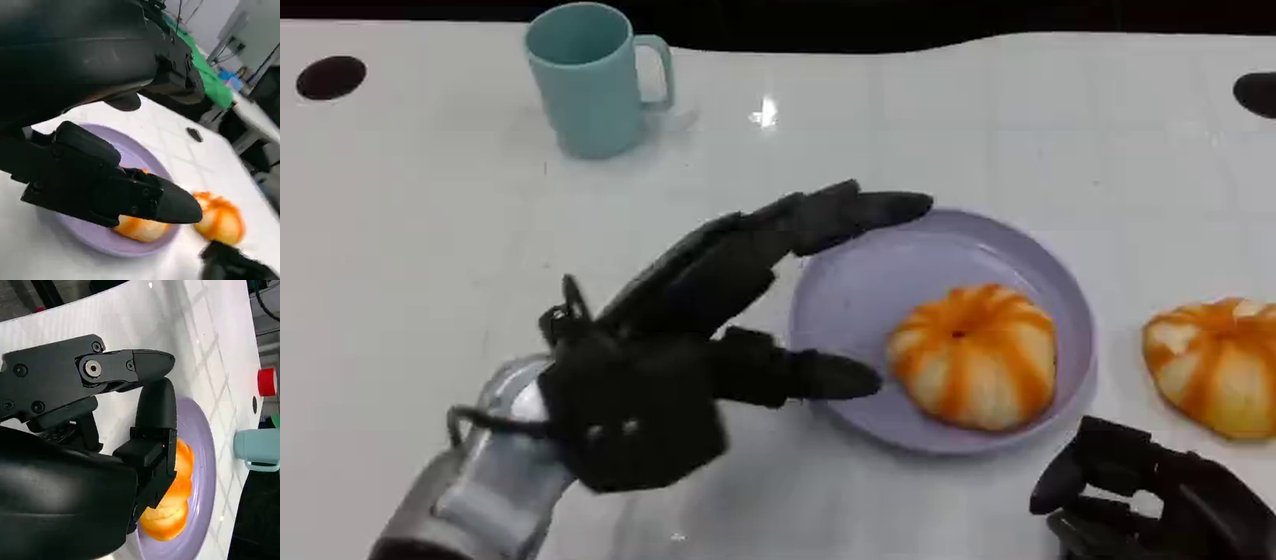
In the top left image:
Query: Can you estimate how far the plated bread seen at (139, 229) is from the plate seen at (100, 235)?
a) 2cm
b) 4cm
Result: b) 4cm
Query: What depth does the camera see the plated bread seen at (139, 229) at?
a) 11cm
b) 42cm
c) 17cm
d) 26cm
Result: d) 26cm
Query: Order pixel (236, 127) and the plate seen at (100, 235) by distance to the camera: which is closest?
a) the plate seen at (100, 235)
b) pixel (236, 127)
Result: a) the plate seen at (100, 235)
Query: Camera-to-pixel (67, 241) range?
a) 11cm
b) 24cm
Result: b) 24cm
